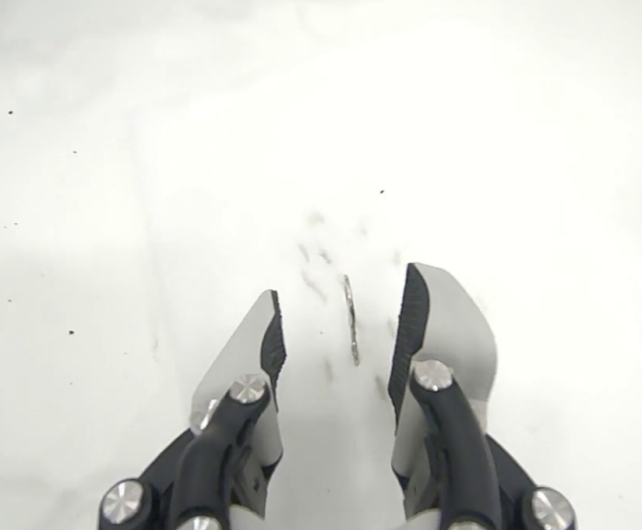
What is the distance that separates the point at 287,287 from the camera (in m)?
0.156

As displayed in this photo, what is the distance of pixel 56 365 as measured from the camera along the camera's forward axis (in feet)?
0.491

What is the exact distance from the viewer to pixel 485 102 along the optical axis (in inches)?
7.60

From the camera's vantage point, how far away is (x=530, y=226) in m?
0.164

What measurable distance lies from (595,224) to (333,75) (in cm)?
14.7

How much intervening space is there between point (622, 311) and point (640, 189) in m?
0.063

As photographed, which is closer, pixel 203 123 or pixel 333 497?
pixel 333 497

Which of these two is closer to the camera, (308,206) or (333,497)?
(333,497)

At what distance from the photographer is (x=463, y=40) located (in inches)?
8.35

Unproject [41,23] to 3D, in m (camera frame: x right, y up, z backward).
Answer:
(-0.185, 0.161, -0.242)

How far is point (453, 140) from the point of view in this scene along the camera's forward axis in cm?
18.4

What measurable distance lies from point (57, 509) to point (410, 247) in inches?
6.85

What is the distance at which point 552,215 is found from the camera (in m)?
0.166

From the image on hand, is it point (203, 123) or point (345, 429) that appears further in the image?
point (203, 123)

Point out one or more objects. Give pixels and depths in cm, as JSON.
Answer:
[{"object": "table", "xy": [51, 214], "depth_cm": 18.0}]

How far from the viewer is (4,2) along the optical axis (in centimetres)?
25.8

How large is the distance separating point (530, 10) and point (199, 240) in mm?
229

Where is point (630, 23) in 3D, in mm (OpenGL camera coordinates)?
(181, 141, -216)
